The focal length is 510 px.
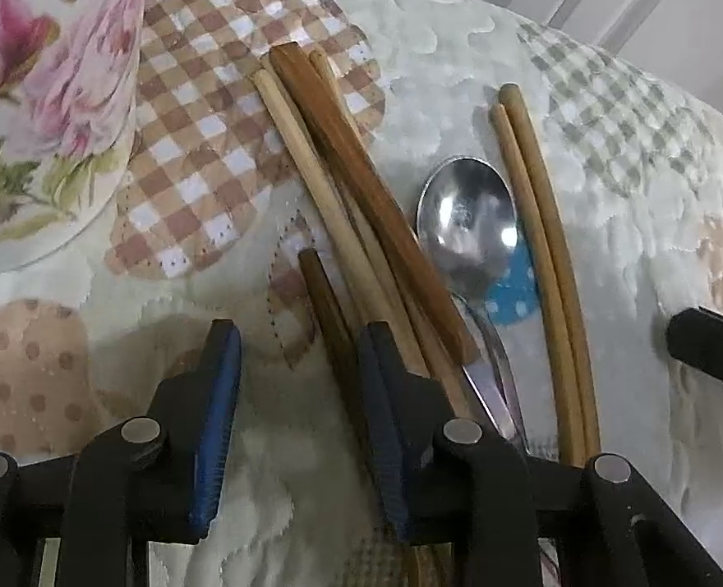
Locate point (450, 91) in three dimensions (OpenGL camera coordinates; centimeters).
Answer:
(3.5, 7.4, -17.8)

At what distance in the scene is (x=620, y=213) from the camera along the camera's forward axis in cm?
18.5

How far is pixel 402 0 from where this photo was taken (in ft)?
0.613

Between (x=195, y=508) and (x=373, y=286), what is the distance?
0.079m

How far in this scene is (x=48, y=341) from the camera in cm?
11.3

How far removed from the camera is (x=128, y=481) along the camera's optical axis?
0.069 m

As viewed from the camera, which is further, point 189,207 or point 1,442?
point 189,207

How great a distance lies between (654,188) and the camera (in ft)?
0.647

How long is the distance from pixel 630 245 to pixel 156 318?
0.171m

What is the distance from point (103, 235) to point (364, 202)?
2.91 inches

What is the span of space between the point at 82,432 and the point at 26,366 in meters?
0.023

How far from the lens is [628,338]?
16.7 cm

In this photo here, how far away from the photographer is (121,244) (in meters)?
0.127

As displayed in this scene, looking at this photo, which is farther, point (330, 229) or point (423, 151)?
point (423, 151)

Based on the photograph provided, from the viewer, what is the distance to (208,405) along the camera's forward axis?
0.090 meters

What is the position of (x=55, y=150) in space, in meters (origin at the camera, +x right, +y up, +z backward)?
(-0.059, 0.027, -0.083)

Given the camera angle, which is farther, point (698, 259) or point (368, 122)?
point (698, 259)

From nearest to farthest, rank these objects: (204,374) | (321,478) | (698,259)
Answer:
(204,374), (321,478), (698,259)

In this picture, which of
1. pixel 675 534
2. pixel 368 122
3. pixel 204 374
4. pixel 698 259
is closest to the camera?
pixel 675 534

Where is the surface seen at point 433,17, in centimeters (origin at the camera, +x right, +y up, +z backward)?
(3.3, 11.4, -18.9)

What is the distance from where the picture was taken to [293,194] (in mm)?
146

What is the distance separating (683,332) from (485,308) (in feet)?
0.258

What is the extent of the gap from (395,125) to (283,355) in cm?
8.7
